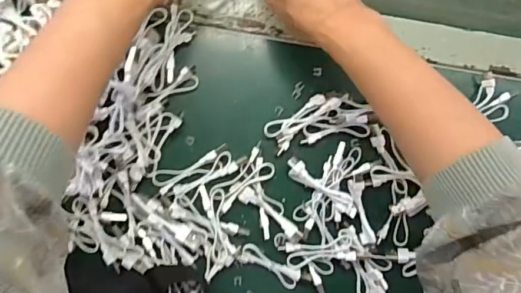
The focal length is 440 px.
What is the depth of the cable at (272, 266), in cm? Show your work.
Opposite edges: (237, 249), (299, 281)
Actual size ≈ 6.6 cm
Size in pixels = √((299 − 237)² + (281 − 249)²) = 70 px
Depth = focal length × actual size ÷ size in pixels = 440 × 6.6 ÷ 70 = 41.5 cm
